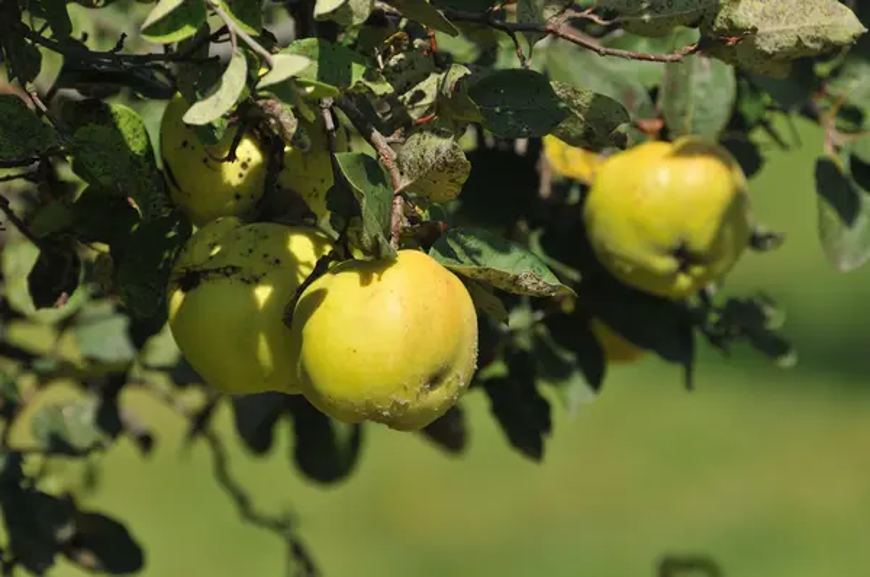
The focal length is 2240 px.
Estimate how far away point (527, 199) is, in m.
1.318
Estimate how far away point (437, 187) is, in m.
0.976
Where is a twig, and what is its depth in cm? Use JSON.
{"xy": [569, 35], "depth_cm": 103.6}
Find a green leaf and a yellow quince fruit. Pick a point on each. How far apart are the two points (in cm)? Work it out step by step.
Green leaf: pixel (496, 263), depth ≈ 98.2 cm
Yellow quince fruit: pixel (386, 341), depth ≈ 95.7 cm
Gap across the image ≈ 5.8 cm
Depth gap = 98.2 - 95.7 = 2.5 cm
Distance = √(gap across the image² + depth gap²) = √(5.8² + 2.5²) = 6.3 cm
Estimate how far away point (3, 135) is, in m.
1.014
